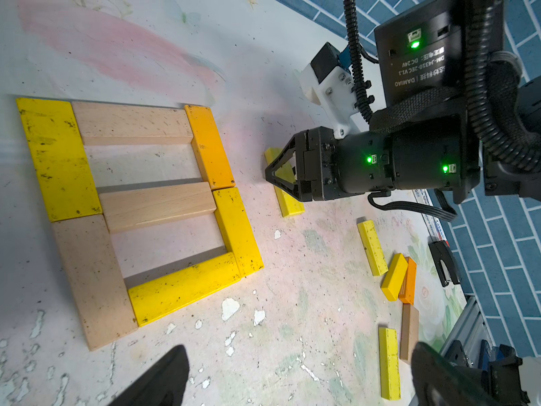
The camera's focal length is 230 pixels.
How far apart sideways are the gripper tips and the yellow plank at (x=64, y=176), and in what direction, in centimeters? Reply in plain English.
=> The arm's lateral step to align the jaws with the yellow plank at (x=64, y=176) is 17.5 cm left.
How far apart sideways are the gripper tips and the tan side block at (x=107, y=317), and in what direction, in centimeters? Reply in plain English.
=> The arm's lateral step to align the jaws with the tan side block at (x=107, y=317) is 13.9 cm left.
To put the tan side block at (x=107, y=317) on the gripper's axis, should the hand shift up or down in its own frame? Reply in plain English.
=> In the gripper's frame, pointing straight at the tan side block at (x=107, y=317) requires the gripper to move down.
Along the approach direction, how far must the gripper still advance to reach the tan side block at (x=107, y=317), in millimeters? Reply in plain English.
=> Depth-wise, along the approach, the tan side block at (x=107, y=317) lies in front of the fingers by 54 mm.
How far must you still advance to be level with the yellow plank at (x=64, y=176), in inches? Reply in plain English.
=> Only counting the approach direction, the yellow plank at (x=64, y=176) is forward of the fingertip plane by 4.0 in.
